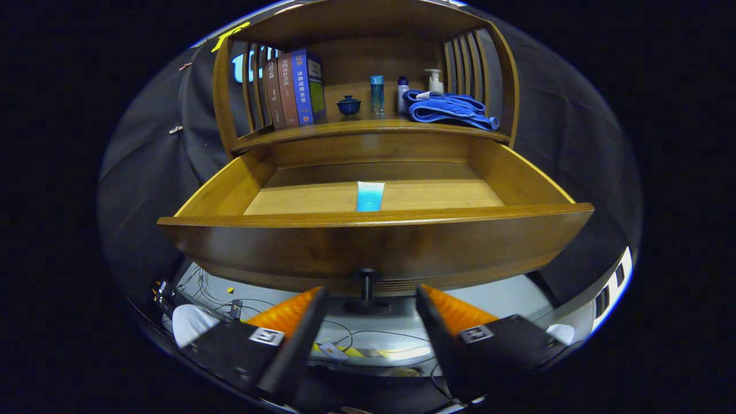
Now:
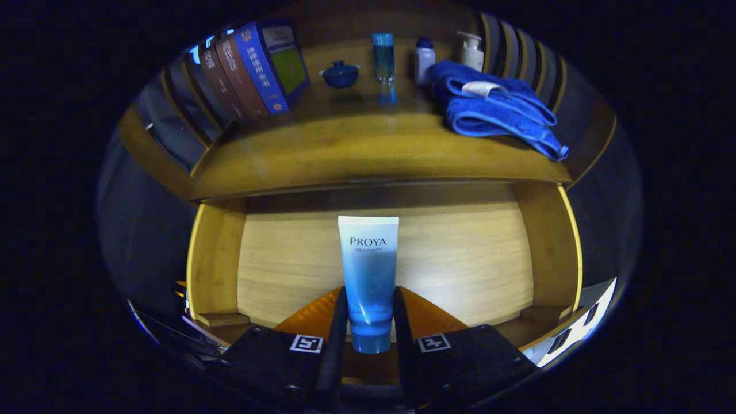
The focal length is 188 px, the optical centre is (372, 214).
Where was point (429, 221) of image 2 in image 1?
[408, 186]
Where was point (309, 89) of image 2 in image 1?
[325, 117]
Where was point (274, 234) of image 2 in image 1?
[282, 196]
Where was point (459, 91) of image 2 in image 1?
[414, 98]
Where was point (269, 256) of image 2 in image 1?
[273, 209]
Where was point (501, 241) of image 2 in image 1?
[474, 198]
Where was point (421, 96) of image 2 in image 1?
[400, 116]
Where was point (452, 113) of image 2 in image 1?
[411, 109]
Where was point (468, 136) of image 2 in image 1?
[425, 123]
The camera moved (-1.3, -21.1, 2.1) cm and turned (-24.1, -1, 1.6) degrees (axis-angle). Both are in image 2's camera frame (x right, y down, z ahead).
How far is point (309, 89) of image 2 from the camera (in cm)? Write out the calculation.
Match in image 1: (325, 117)
Lens distortion: too large to triangulate
Depth by eye ≈ 28.4 cm
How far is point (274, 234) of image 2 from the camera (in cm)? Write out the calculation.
Match in image 1: (282, 196)
Lens distortion: too large to triangulate
Depth by eye ≈ 28.0 cm
